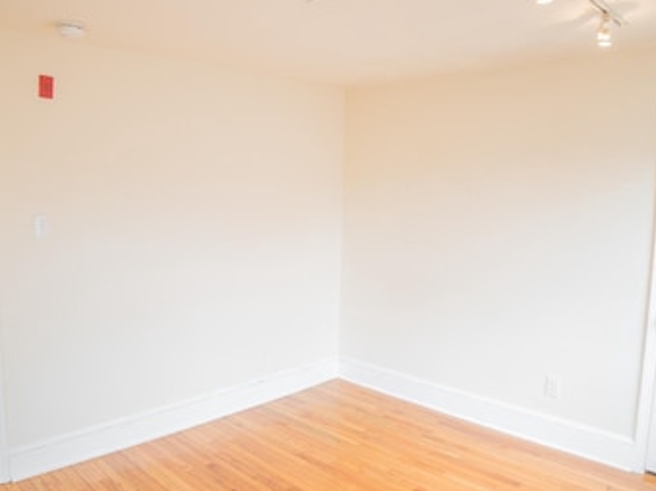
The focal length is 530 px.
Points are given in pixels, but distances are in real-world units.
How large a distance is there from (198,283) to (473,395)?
6.78ft

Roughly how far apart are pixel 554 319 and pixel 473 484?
1.13 meters

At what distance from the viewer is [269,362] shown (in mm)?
4130

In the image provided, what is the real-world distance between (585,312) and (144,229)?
275cm

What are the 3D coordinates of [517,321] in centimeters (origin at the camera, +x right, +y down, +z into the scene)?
(124, 50, 356)

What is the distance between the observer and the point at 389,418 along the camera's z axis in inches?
151

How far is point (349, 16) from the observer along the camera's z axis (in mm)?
2450

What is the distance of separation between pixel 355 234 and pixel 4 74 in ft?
8.91

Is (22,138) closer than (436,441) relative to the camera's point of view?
Yes

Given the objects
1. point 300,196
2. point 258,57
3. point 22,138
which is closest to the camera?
point 22,138

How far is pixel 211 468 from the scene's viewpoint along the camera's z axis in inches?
121

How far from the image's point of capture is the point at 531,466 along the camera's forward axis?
319 centimetres

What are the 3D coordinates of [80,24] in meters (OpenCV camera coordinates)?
(-1.22, -1.09, 2.57)

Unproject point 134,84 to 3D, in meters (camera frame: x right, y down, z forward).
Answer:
(-1.16, -0.97, 3.14)

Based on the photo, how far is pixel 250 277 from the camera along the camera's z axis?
3928 millimetres

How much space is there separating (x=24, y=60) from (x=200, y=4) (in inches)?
44.7

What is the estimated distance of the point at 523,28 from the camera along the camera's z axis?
2.63 m

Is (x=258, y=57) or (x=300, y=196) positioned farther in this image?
(x=300, y=196)

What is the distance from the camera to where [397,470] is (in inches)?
123

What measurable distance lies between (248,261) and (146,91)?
137cm

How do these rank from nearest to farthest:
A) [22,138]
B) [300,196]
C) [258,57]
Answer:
[22,138]
[258,57]
[300,196]

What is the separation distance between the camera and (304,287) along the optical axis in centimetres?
434

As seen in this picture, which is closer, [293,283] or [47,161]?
[47,161]
